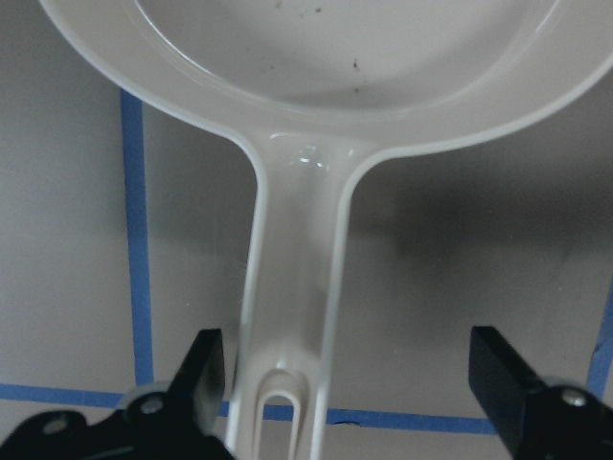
In this image, the depth of the surface at (28, 407) is roughly 24.6 cm.
Measured from the camera, the farther of the surface at (5, 221) and the surface at (270, 313) is the surface at (5, 221).
The surface at (317, 119) has a depth from the camera of 19.1 cm.
From where the picture was taken, the surface at (464, 402) is about 23.6 cm away.
The surface at (310, 282) appears at a camera distance of 17.9 cm.
In camera coordinates, the surface at (33, 275) has a depth of 22.7 cm.
